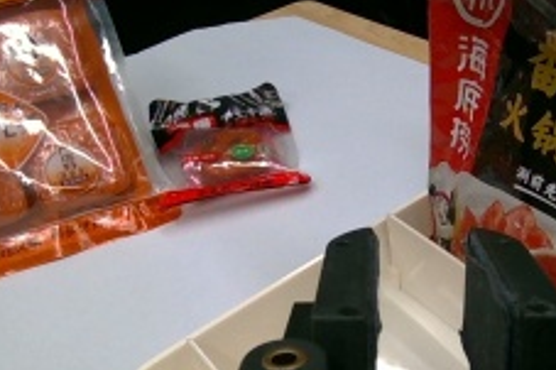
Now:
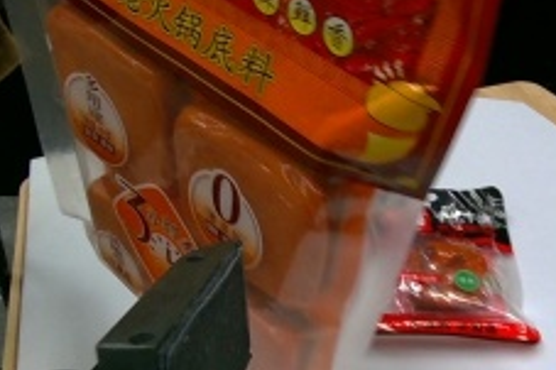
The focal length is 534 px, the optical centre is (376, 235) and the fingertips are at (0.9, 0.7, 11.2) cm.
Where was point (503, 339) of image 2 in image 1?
[278, 186]
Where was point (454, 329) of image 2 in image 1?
[235, 188]
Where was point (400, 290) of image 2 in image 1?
[183, 168]
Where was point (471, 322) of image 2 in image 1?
[249, 180]
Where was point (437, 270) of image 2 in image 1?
[216, 150]
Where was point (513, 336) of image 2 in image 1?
[286, 182]
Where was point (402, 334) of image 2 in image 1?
[193, 201]
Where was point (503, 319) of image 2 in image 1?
[277, 172]
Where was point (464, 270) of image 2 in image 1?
[239, 145]
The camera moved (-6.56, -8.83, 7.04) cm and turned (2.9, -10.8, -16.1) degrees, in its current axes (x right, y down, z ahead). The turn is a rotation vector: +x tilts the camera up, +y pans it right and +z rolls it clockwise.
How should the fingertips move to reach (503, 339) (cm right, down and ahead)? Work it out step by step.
Match in image 1: (278, 186)
Lens distortion: small
Without the rotation = (278, 186) rotated by (-2.9, 10.8, 16.1) degrees = (392, 203)
Parallax in y = 203 − 339 = -136 px
Pixels from centre = 203 − 235 = -32 px
Depth = (focal length × move down − pixels from centre × move ahead) / parallax = (534 × (-8.83) − (-32) × 7.04) / (-136) = (-4715.22 − (-225.28)) / (-136) = -4489.94 / (-136) = 33.0 cm
Right of the camera = (x − centre x) × depth / focal length = (503 − 376) × 33.0 / 534 = 7.8 cm
Down from the camera = (y − centre y) × depth / focal length = (339 − 235) × 33.0 / 534 = 6.4 cm
From the fingertips = (right, down, depth) − fingertips = (7.8, 6.4, 33.0) − (0.9, 0.7, 11.2) = (6.9, 5.7, 21.8) cm
Is that point where the fingertips would close? no
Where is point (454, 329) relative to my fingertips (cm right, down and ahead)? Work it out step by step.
Match in image 1: (235, 188)
Lens distortion: small
Without the rotation = (235, 188) rotated by (-2.9, 10.8, 16.1) degrees = (352, 194)
Parallax in y = 194 − 329 = -135 px
Pixels from centre = 194 − 235 = -41 px
Depth = (focal length × move down − pixels from centre × move ahead) / parallax = (534 × (-8.83) − (-41) × 7.04) / (-135) = (-4715.22 − (-288.64)) / (-135) = -4426.58 / (-135) = 32.8 cm
Right of the camera = (x − centre x) × depth / focal length = (454 − 376) × 32.8 / 534 = 4.8 cm
Down from the camera = (y − centre y) × depth / focal length = (329 − 235) × 32.8 / 534 = 5.8 cm
From the fingertips = (right, down, depth) − fingertips = (4.8, 5.8, 32.8) − (0.9, 0.7, 11.2) = (3.9, 5.1, 21.6) cm
Is that point where the fingertips would close? no
